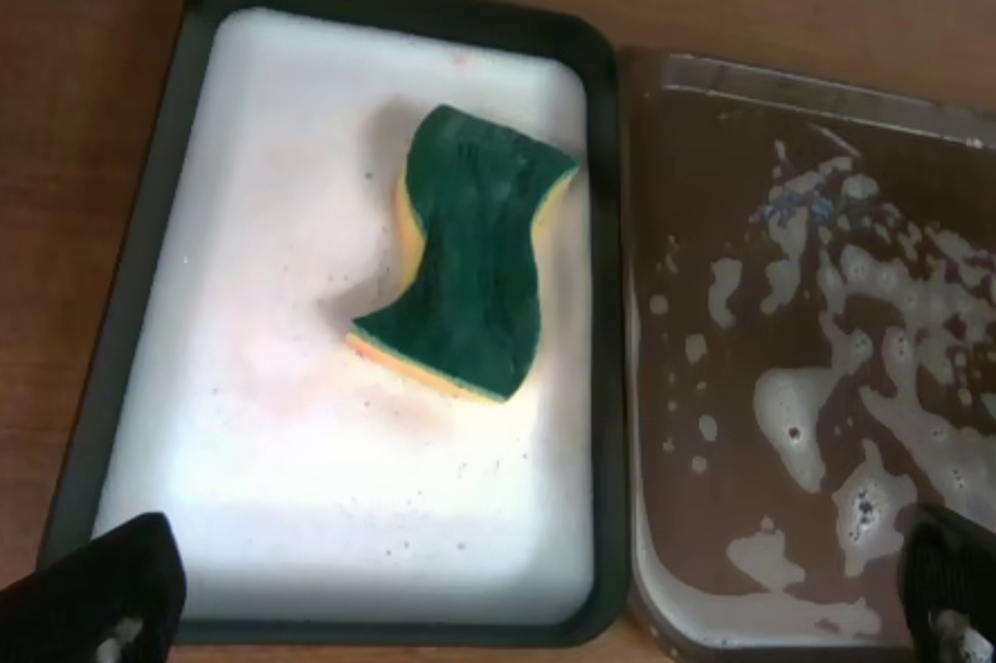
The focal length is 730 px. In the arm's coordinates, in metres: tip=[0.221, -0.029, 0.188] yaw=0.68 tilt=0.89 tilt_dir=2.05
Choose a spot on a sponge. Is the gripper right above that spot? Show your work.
Sponge: at (450, 335)
Going straight down, the gripper lands at: (410, 584)
Gap right in the picture: about 0.006 m
Gap up in the picture: about 0.087 m
Picture right, in the arm's axes = (cos(yaw), sin(yaw)) = (cos(0.68), sin(0.68)) = (0.778, 0.629)
Picture up, in the arm's axes = (-sin(yaw), cos(yaw)) = (-0.629, 0.778)
Move = gap right * picture right + gap up * picture up = 0.006 * (0.778, 0.629) + 0.087 * (-0.629, 0.778) = (-0.050, 0.071) m
New position = tip + move = (0.221, -0.029) + (-0.050, 0.071) = (0.171, 0.042) m
Distance to move = sqrt((-0.050)^2 + 0.071^2) = 0.087 m
Lined up (within 0.02 m)? 0.087 >= 0.02, so no
